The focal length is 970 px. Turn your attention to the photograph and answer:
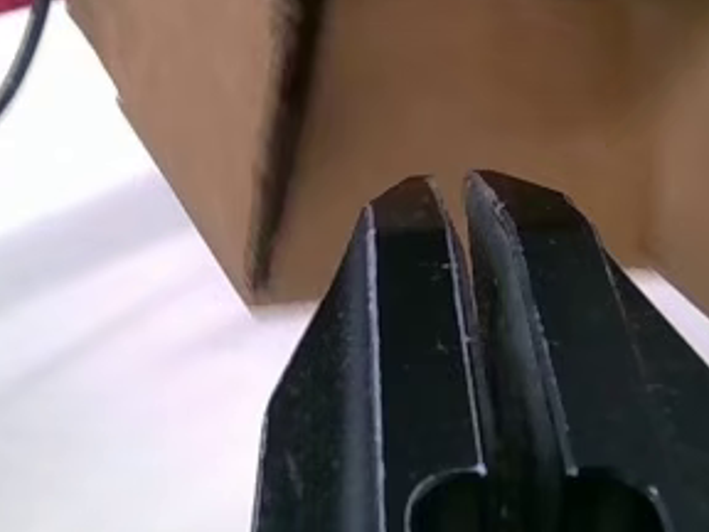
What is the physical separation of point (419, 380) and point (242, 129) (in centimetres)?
5.7

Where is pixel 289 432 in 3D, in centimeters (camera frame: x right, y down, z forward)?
(-0.4, 1.1, 6.6)

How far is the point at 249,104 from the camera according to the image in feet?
0.363

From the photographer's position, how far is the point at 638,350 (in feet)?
0.221

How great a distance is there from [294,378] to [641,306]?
2.6 centimetres

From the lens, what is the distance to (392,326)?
2.72 inches

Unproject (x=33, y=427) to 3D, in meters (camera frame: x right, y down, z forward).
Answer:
(-0.115, 0.057, 0.355)

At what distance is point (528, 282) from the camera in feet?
0.235

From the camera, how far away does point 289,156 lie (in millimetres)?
110

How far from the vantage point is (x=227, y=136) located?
0.118 metres

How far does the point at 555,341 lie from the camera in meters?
0.066

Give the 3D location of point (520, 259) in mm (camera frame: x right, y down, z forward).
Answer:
(13, -1, 74)

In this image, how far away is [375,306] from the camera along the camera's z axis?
0.071 meters

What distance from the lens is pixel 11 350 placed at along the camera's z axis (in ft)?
1.274

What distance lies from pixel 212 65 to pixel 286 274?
2.8cm
